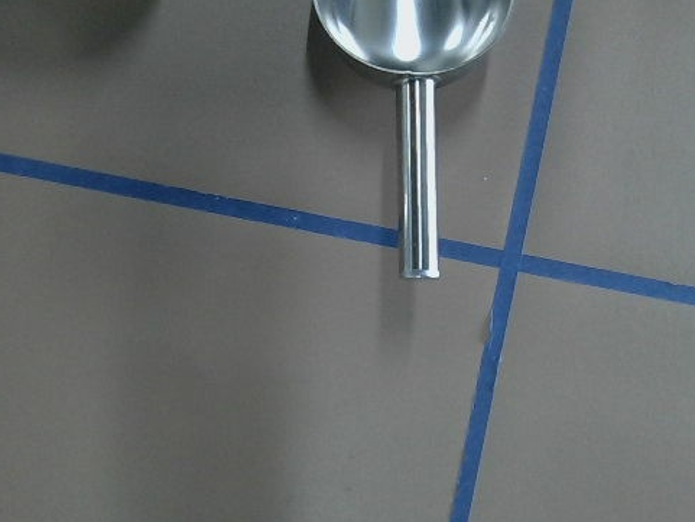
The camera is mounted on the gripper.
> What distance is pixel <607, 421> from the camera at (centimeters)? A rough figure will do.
36 centimeters
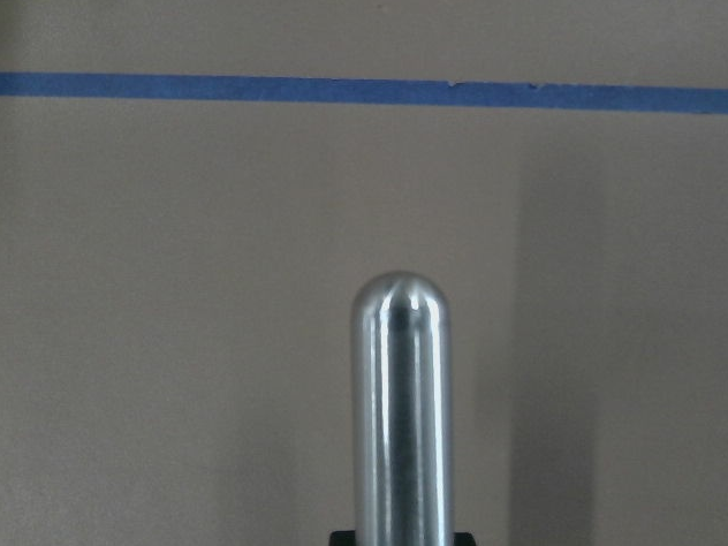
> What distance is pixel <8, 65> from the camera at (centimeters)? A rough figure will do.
22 centimeters
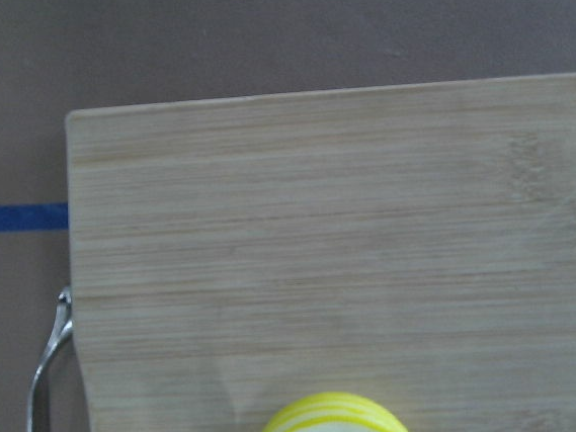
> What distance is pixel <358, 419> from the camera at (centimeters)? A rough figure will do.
15 centimeters
